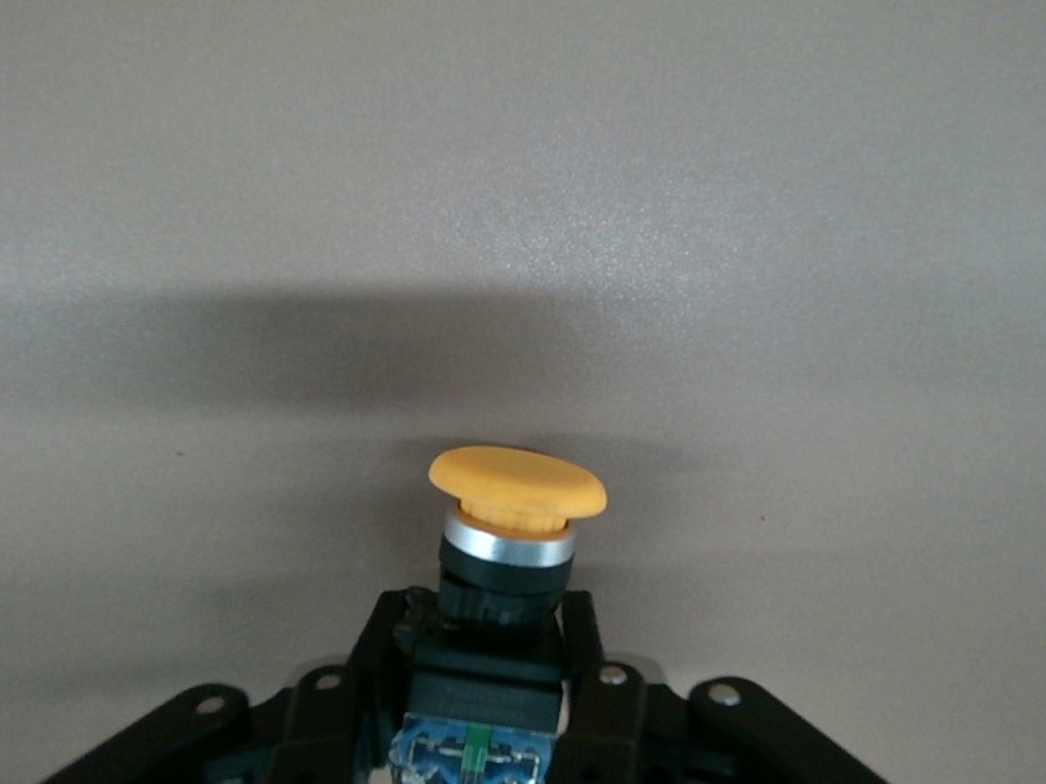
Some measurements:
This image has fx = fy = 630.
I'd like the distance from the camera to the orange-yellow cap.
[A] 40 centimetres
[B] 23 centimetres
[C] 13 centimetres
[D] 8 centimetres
[C]

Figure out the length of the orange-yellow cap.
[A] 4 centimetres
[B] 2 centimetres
[A]

